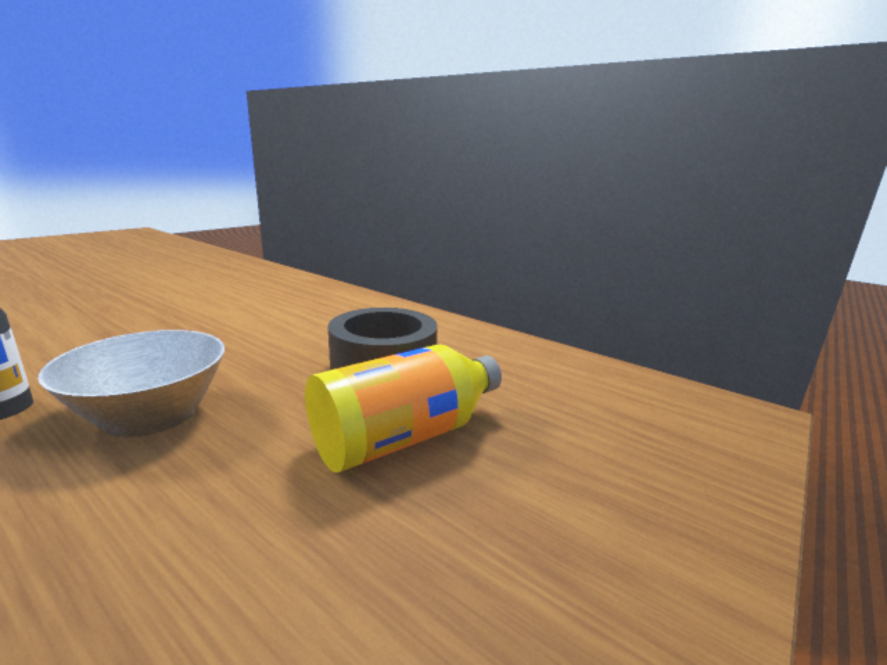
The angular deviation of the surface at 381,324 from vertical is 0°.
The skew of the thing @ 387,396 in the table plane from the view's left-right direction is 36°.
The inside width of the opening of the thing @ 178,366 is 11.7 cm.
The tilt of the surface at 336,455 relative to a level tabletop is 90°.
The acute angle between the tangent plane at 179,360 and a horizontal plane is 60°.
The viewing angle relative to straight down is 69°.
